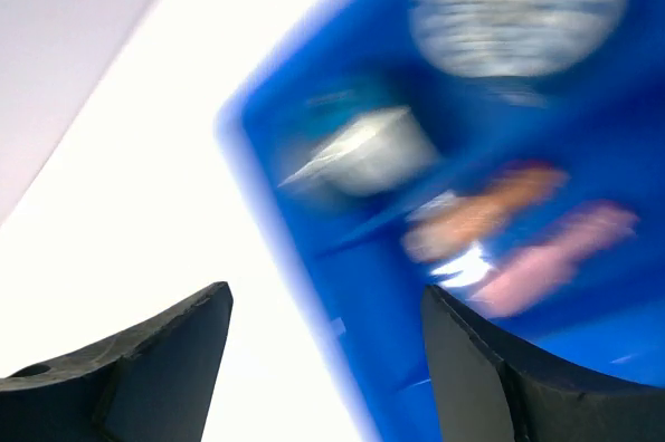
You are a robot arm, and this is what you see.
Projected onto the approach axis, the distance from the fingertips to the blue tray at pixel (610,123) comes to 10.1 cm.
Lining my fingers up with the blue tray at pixel (610,123) takes a sideways move of 13.8 cm right.
